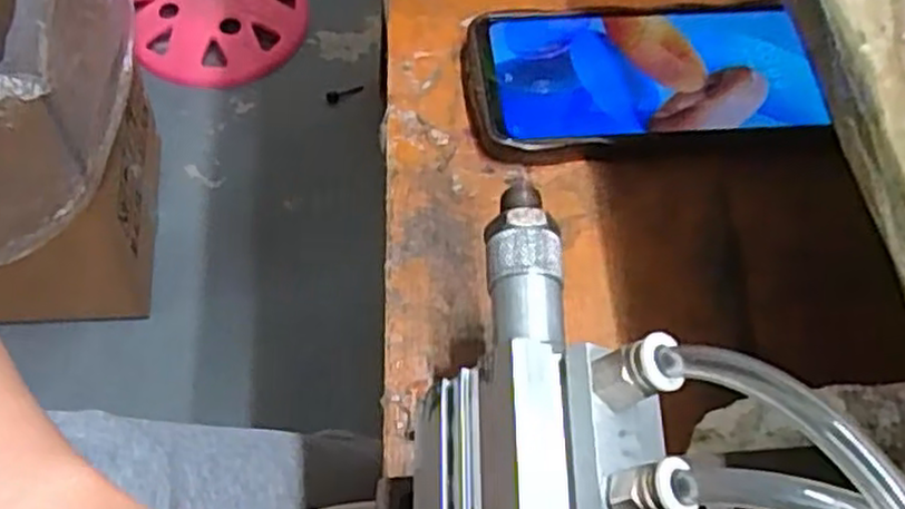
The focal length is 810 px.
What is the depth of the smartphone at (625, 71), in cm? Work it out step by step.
Edge pixels: (464, 87), (814, 73)
Real size across the view ≈ 15.9 cm
Apparent size = √((814 − 464)² + (87 − 73)²) = 350 px
Depth = focal length × real size / apparent size = 810 × 15.9 / 350 = 36.8 cm
